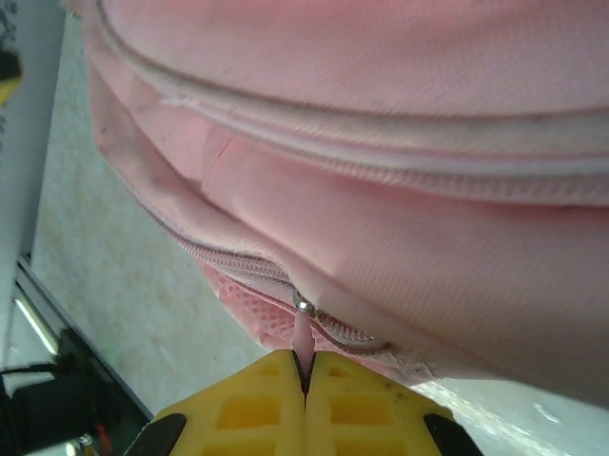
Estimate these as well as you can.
**Question:** please estimate depth for the point at (422, 421)
**Answer:** 0.061 metres

**Question:** Please tell me the depth of the point at (112, 273) as seen from the camera.
**Answer:** 0.364 metres

**Question:** Find the distance between the point at (47, 322) and the point at (14, 112).
**Answer:** 0.290 metres

**Question:** depth from camera for the point at (14, 112)
**Answer:** 0.508 metres

**Question:** The point at (59, 359) is how far from the camera?
**Answer:** 0.418 metres

**Question:** The point at (50, 211) vs the point at (66, 371): is the first one nearer the camera? (Y/N)
**Answer:** N

